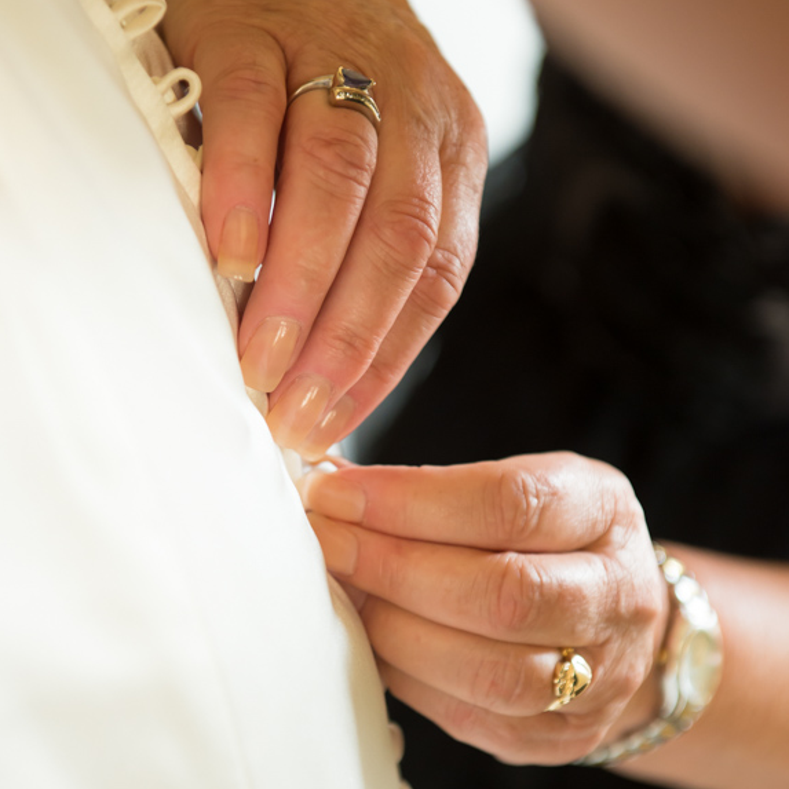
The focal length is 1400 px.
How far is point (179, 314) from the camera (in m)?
0.380
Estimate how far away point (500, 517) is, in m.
0.426
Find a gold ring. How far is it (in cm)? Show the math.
Pixel: (346, 91)
Opposite edges: (306, 81), (375, 99)
Size in the image = √((375 − 306)² + (99 − 81)²) = 71 px
Physical size ≈ 2.1 cm
Distance from the camera = focal length × physical size ÷ size in the image = 1400 × 2.1 ÷ 71 = 41.4 cm
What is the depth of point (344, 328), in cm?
40.5
